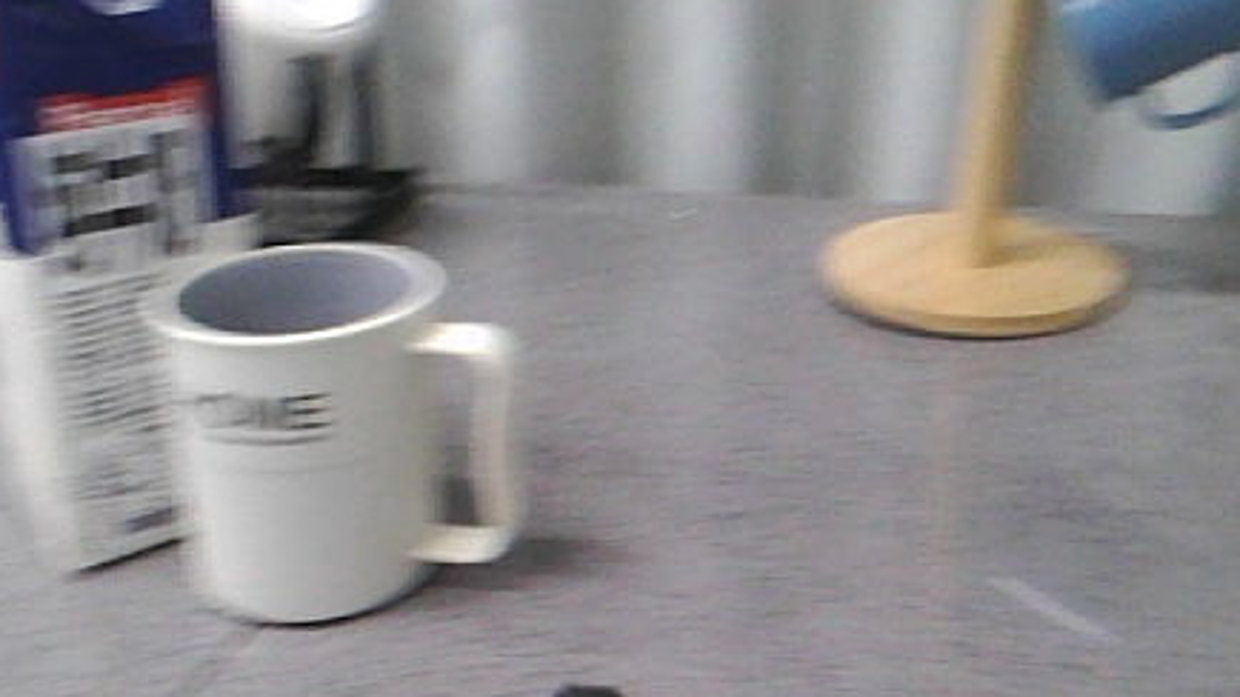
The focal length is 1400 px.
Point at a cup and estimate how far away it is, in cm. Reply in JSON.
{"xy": [298, 349], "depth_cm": 38.9}
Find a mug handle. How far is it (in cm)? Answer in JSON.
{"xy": [490, 349], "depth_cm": 41.0}
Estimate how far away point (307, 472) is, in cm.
40.4
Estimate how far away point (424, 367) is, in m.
0.418
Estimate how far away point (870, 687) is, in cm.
39.0
